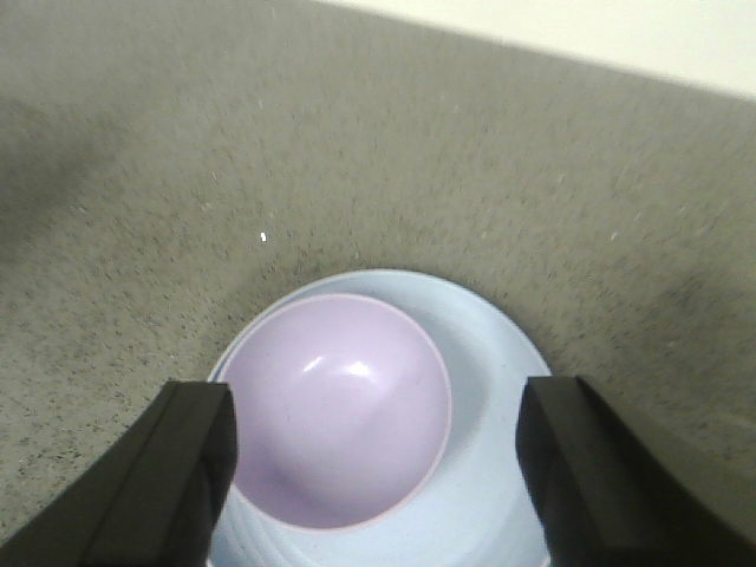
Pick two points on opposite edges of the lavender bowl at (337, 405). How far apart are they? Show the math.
True span ≈ 12.8 cm
Opposite edges: (321, 296), (355, 524)
Span in pixels = √((355 − 321)² + (524 − 296)²) = 231 px
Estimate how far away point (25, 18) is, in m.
0.62
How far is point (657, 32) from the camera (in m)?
0.49
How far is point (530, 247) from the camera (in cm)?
43.5
